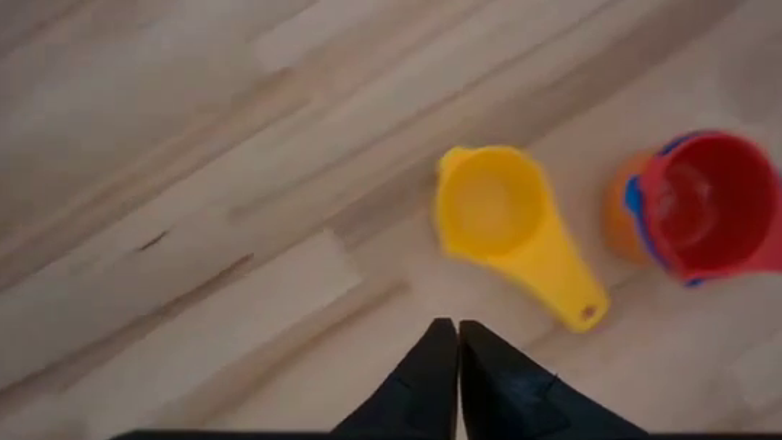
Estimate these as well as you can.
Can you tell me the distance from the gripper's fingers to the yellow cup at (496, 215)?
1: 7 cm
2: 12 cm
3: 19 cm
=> 3
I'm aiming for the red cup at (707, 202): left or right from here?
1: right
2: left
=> 1
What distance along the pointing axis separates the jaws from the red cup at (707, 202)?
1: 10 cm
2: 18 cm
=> 2
